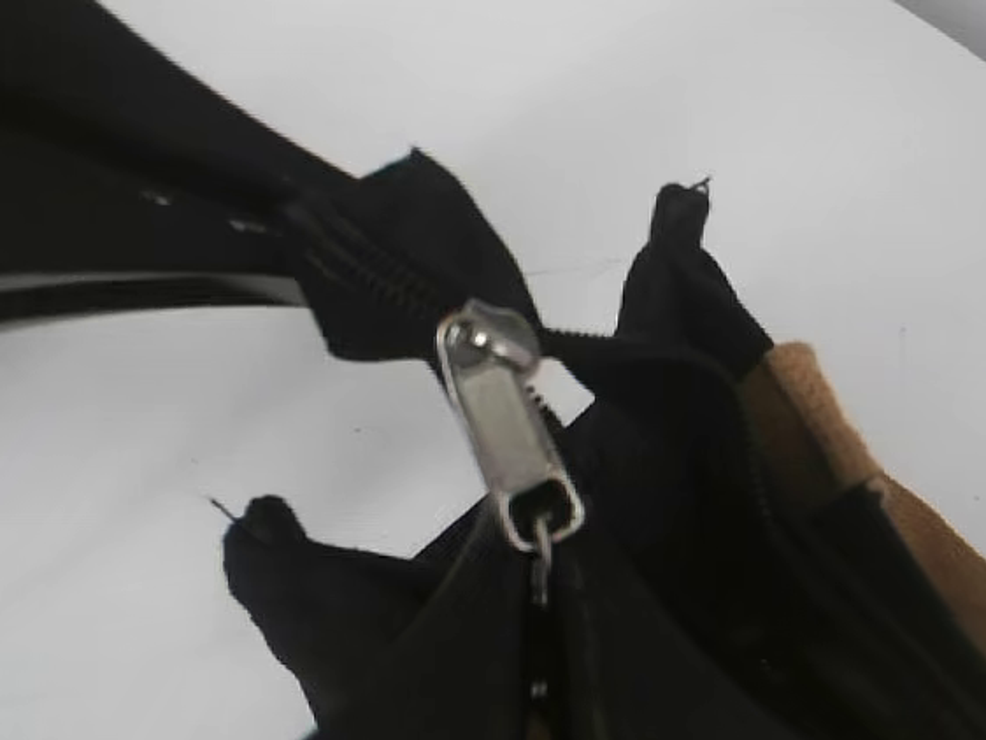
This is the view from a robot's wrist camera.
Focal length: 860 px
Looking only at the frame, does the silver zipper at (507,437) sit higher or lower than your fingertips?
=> higher
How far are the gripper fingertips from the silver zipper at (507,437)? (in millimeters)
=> 23
